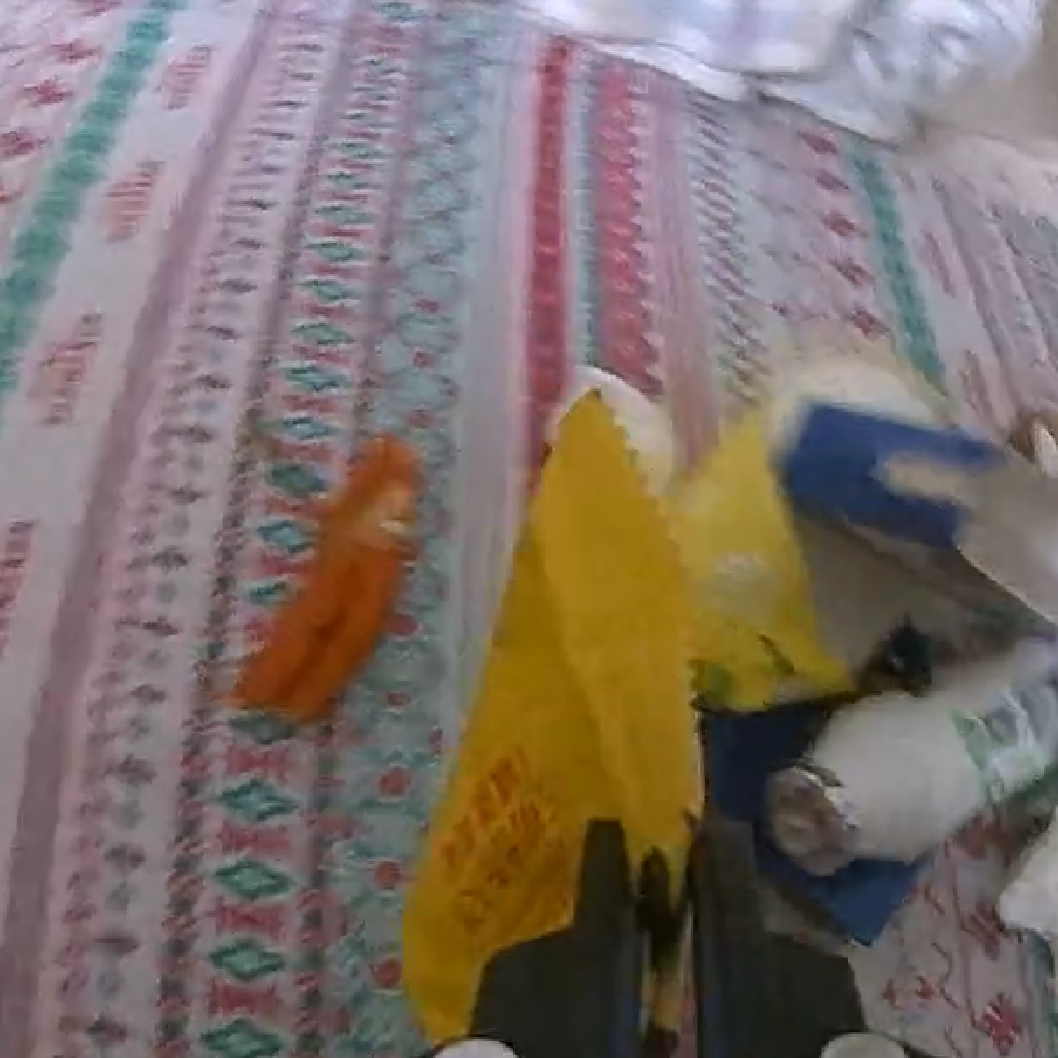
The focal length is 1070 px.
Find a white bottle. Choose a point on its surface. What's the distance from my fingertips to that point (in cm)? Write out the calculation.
Where the fingertips would meet: at (665, 866), depth ≈ 13.1 cm
White bottle: at (898, 770), depth ≈ 22.4 cm
Ahead = object depth − fingertip depth = 22.4 − 13.1 = 9.3 cm
Right of the fingertips ≈ 5.0 cm
Down from the fingertips ≈ 0.5 cm
Straight-line distance = √(ahead² + right² + down²) = √(9.3² + 5.0² + 0.5²) = 10.6 cm
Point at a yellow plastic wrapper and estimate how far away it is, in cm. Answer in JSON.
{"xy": [578, 730], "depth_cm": 13.3}
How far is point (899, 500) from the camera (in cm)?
22.8
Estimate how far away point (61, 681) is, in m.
0.21
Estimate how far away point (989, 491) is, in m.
0.23
